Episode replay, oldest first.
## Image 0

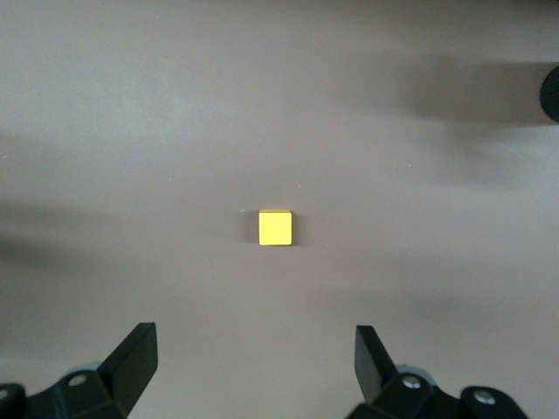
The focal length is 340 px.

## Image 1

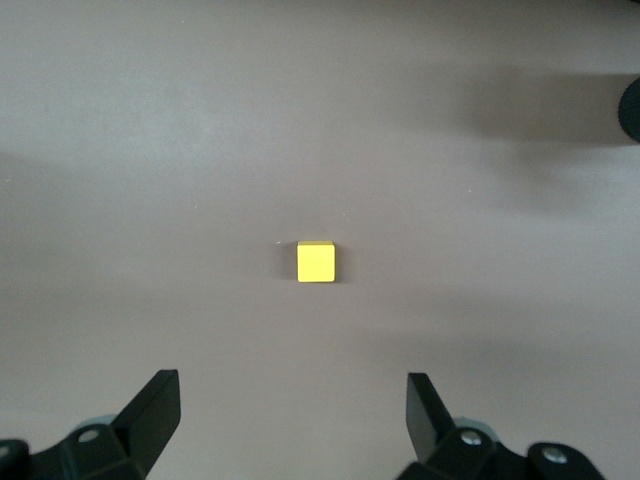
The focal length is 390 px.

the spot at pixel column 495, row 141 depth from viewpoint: 21.3in
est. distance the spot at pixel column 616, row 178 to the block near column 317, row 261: 17.4in
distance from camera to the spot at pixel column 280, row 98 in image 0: 21.3in
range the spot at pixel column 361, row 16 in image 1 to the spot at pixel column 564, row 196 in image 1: 15.0in
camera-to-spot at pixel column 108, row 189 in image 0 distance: 22.3in
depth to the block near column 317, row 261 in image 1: 20.3in
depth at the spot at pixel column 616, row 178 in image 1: 21.5in
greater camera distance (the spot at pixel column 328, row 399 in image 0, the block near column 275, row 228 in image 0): the spot at pixel column 328, row 399 in image 0
